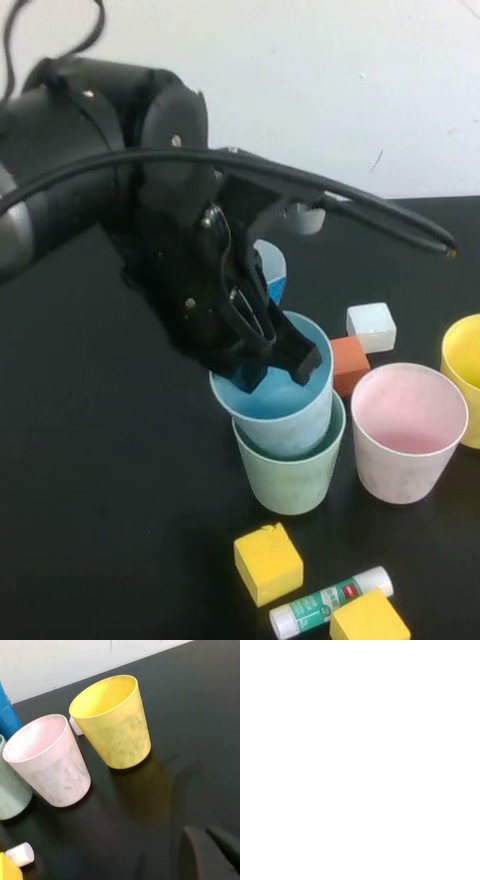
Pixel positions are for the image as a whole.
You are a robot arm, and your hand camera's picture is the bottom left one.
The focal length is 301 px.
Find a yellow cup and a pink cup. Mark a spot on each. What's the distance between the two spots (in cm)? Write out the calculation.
Yellow cup: pixel (115, 722), depth: about 28.5 cm
Pink cup: pixel (50, 760), depth: about 27.9 cm
Difference across the image: about 7.0 cm
Depth difference = 28.5 - 27.9 = 0.6 cm
Total distance = sqrt(difference across the image^2 + depth difference^2) = sqrt(7.0^2 + 0.6^2) = 7.0 cm
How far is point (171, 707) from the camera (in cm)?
38.3
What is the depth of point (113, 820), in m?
0.290
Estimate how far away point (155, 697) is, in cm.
41.5
